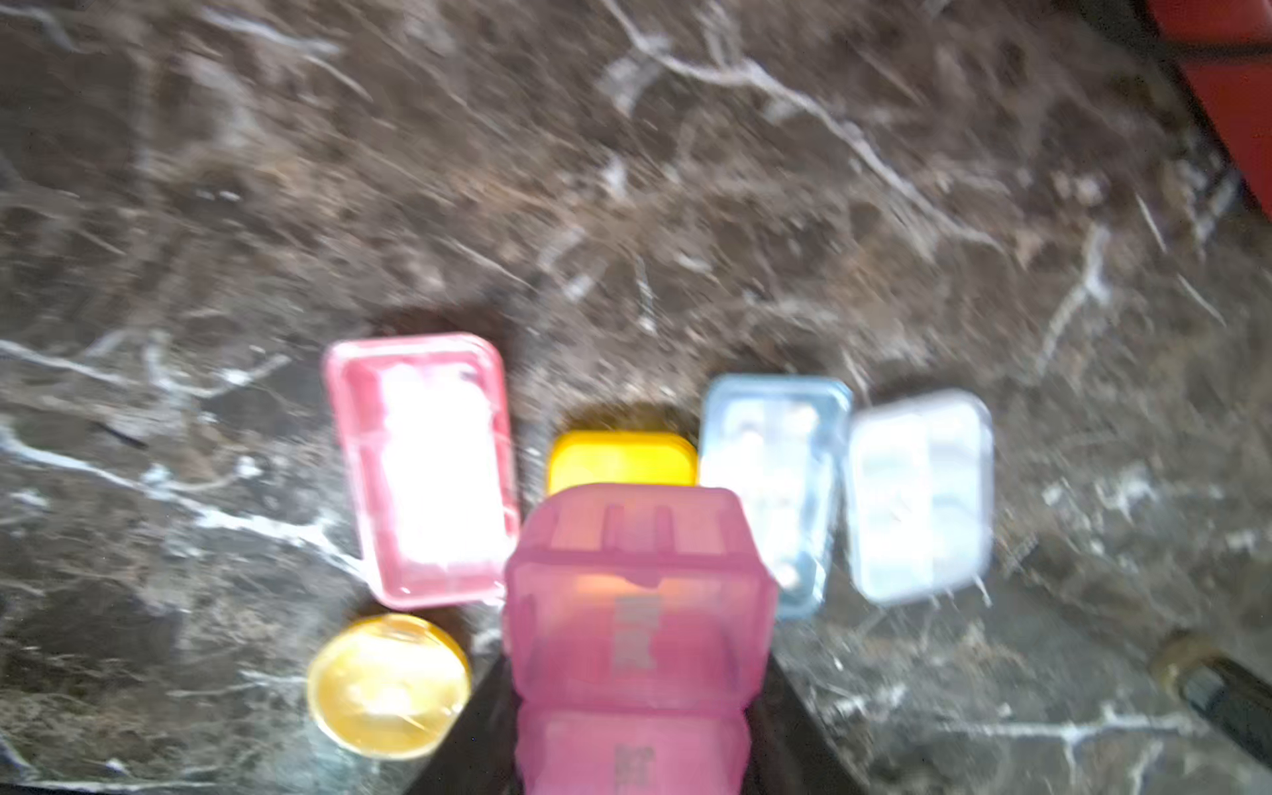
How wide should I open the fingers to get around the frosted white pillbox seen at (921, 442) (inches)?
Approx. 2.9 inches.
